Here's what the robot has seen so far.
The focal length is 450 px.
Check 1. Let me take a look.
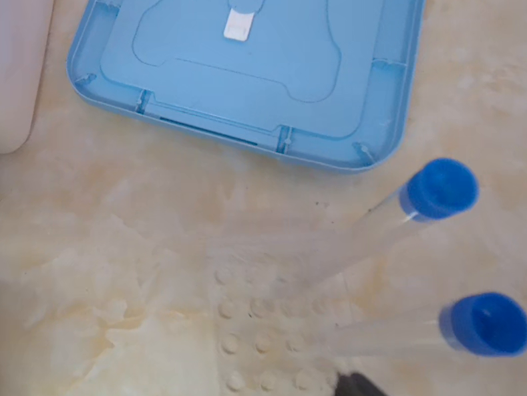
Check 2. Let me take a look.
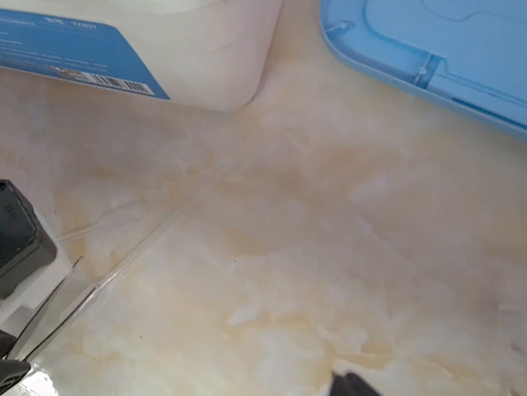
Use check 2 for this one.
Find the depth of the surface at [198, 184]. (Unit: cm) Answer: Roughly 29 centimeters from the viewpoint.
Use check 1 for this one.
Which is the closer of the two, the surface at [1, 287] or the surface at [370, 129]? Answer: The surface at [1, 287].
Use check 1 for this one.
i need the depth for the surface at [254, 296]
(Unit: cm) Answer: Maybe 31 centimeters.
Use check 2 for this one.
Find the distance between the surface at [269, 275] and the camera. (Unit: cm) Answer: It's 28 centimeters away.
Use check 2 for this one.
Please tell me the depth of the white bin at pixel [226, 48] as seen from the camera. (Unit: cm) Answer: It's about 20 centimeters away.
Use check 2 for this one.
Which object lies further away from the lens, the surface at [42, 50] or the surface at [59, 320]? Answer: The surface at [59, 320] lies farther out.
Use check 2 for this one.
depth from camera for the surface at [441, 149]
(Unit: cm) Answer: I'd say 28 centimeters.
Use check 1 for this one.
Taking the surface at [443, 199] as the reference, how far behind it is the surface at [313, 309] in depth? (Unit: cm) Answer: The gap is 15 centimeters.
